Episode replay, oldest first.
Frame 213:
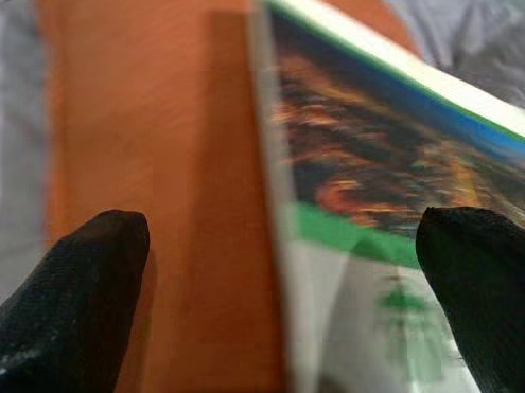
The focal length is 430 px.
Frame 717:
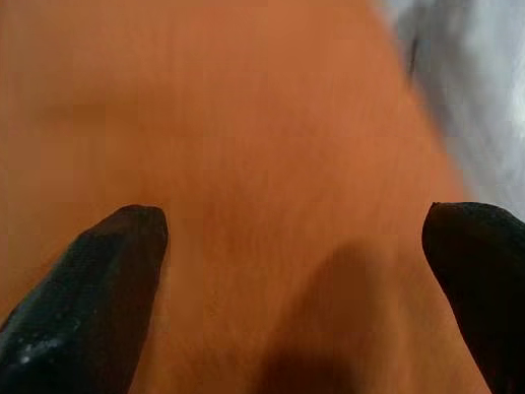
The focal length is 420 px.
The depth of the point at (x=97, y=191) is 114 mm.
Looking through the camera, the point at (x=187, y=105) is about 128 mm away.
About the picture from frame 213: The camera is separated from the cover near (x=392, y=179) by 146 mm.
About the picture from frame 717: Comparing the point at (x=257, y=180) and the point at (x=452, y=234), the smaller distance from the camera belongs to the point at (x=452, y=234).
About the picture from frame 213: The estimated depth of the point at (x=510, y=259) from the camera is 73 mm.
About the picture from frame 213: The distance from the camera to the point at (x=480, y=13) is 628 mm.
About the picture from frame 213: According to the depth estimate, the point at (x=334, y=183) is 129 mm from the camera.
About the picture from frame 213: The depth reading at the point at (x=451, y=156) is 179 mm.
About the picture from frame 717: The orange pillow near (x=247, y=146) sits 125 mm from the camera.
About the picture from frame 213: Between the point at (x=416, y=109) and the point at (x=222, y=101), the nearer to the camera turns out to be the point at (x=222, y=101).
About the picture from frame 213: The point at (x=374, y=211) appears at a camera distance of 132 mm.
